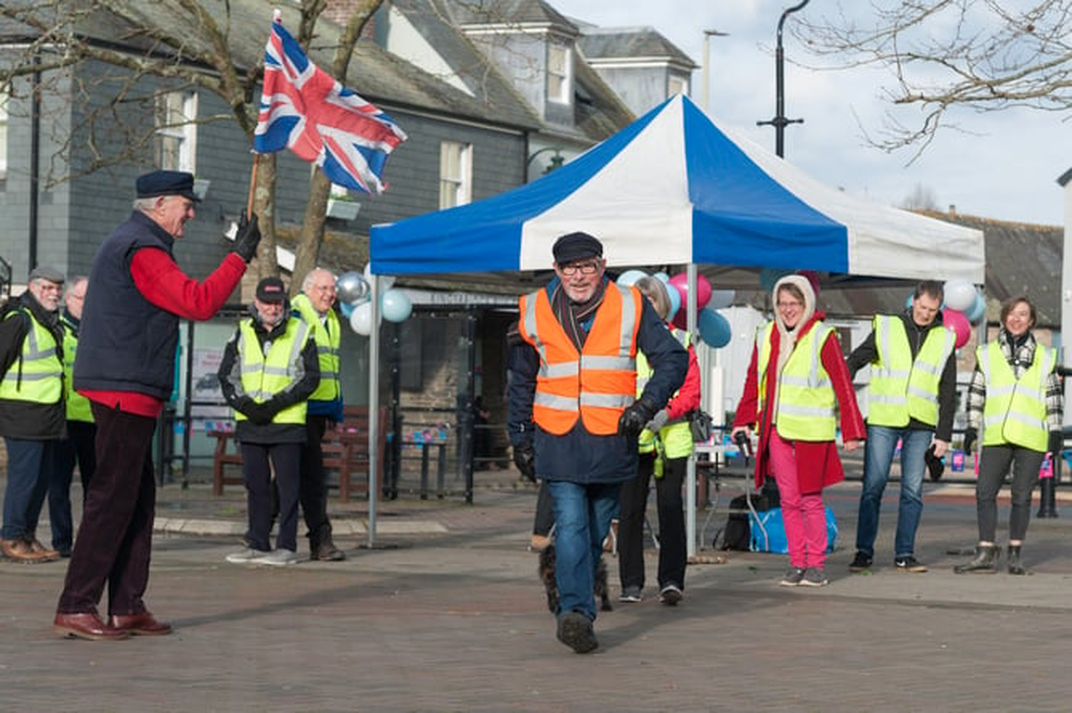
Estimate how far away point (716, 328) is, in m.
17.422
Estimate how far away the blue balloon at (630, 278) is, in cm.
1709.4
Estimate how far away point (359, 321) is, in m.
21.594
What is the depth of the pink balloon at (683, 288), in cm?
1577.3
